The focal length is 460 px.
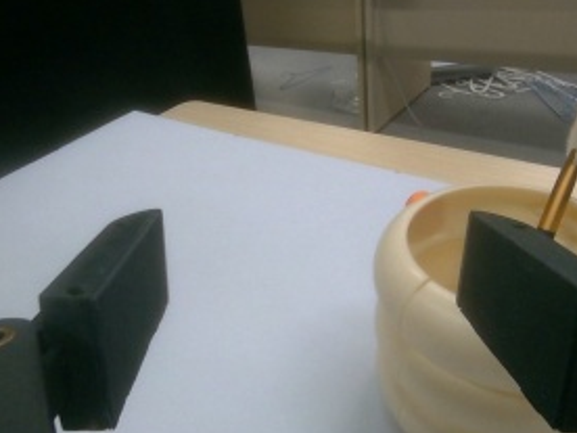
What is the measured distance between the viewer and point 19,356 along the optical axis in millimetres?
59

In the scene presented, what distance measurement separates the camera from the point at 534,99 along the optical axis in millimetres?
1963

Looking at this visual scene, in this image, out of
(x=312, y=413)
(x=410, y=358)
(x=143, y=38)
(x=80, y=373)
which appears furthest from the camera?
(x=143, y=38)

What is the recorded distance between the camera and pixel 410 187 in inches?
15.43

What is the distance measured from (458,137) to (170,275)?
1654 millimetres

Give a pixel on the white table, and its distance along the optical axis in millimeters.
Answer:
[247, 216], 387 millimeters

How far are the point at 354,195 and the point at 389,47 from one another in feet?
4.475

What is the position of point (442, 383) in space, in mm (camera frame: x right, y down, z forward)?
(59, 64, 178)

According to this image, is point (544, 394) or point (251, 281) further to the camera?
point (251, 281)

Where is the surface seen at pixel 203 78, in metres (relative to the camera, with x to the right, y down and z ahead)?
(-0.268, -0.436, 1.415)

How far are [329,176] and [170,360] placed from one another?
0.222m

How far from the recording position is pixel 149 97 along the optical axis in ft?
4.705

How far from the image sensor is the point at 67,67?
1.184 meters

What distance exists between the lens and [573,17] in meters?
1.284

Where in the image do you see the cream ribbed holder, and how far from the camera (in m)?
(433, 360), 0.173 m

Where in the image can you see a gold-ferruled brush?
(573, 170)

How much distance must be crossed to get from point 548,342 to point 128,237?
0.247ft

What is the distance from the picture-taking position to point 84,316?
0.065 meters

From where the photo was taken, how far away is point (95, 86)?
4.134 feet

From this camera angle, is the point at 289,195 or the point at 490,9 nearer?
the point at 289,195
